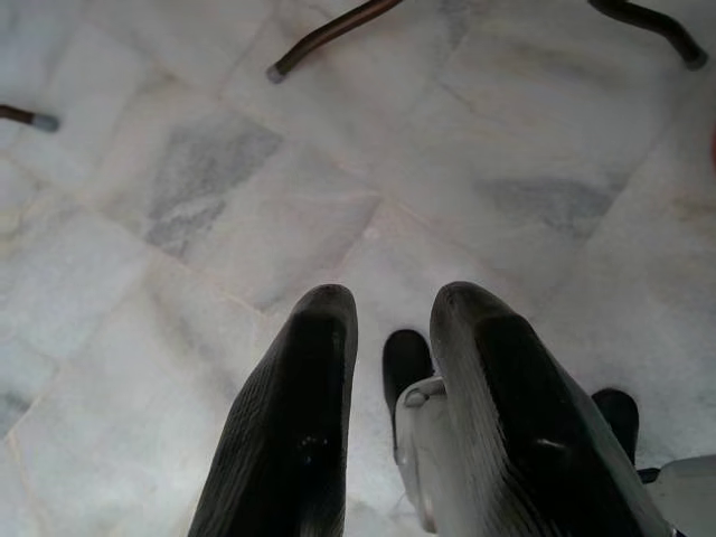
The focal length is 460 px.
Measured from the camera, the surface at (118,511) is 64.8 centimeters away.
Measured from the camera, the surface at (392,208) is 65.9 centimeters away.
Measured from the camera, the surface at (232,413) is 6.8 centimeters away.
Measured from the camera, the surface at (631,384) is 60.4 centimeters away.
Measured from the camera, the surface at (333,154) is 67.4 centimeters away.
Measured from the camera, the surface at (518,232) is 64.3 centimeters away.
